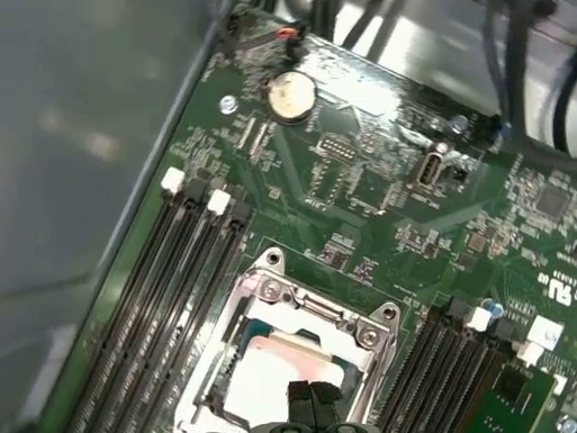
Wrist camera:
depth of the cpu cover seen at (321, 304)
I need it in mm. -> 189
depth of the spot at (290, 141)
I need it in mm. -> 196
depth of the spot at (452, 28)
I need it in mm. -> 211
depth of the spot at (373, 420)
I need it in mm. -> 191
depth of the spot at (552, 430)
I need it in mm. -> 193
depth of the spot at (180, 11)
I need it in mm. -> 157
